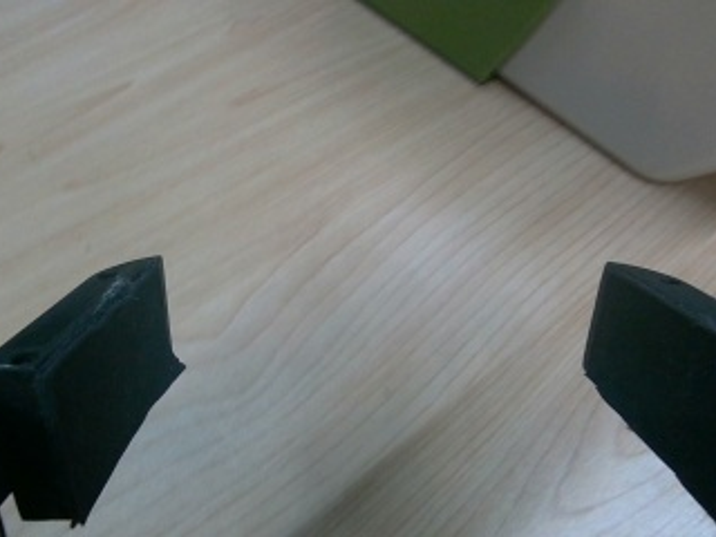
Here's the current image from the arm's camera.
Can you tell if the surface at x=591, y=500 is more than 0.2 metres away from the camera?

No.

How far is the surface at x=206, y=220 from where the picture was taken?

About 0.209 metres.

From the surface at x=665, y=92, how far is the surface at x=591, y=500?

About 0.147 metres.

Find the distance between the surface at x=665, y=430 and the camera.

About 0.080 metres.

depth check: the surface at x=670, y=305 vs the surface at x=665, y=92, which is farther

The surface at x=665, y=92.

